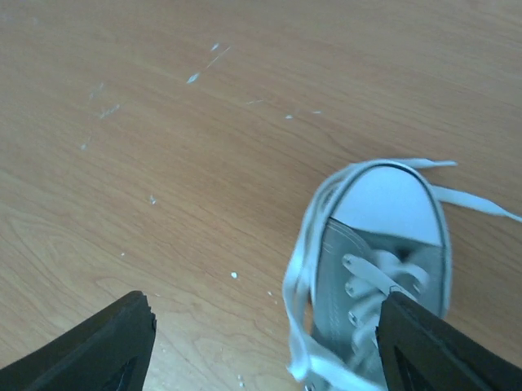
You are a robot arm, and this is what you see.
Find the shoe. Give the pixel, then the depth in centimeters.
column 383, row 261, 19 cm
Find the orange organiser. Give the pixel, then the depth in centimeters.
I don't see an orange organiser.
